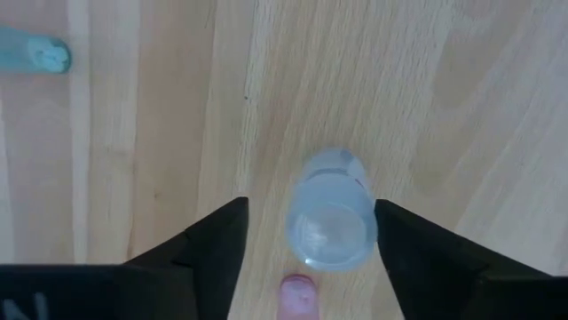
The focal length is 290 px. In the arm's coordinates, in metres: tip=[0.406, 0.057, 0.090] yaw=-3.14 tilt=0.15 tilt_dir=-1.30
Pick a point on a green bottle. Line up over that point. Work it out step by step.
Green bottle: pixel (35, 55)
Spot straight below the gripper: (313, 213)
Offset right in the picture: about -0.165 m
Offset up in the picture: about 0.071 m
Picture right, in the arm's axes = (cos(yaw), sin(yaw)) = (cos(-3.14), sin(-3.14)) = (-1.000, -0.002)
Picture up, in the arm's axes = (-sin(yaw), cos(yaw)) = (0.002, -1.000)
Move = offset right * picture right + offset up * picture up = -0.165 * (-1.000, -0.002) + 0.071 * (0.002, -1.000) = (0.165, -0.071) m
Goal = tip + move = (0.406, 0.057) + (0.165, -0.071) = (0.571, -0.014) m
Distance to move = sqrt(0.165^2 + (-0.071)^2) = 0.180 m
Lined up already (within 0.02 m)? 0.180 >= 0.02, so no
